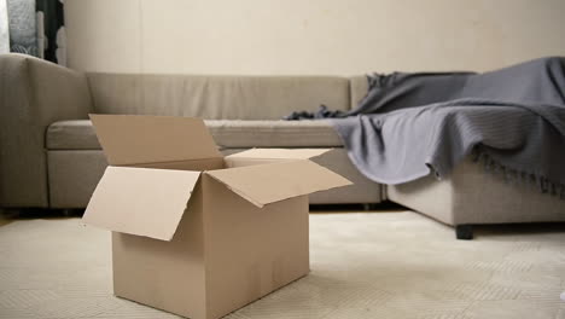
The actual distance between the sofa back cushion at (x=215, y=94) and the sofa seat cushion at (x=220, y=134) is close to 67 cm.
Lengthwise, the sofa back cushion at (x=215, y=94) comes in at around 149 cm.
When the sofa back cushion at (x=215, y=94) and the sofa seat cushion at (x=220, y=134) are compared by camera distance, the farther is the sofa back cushion.
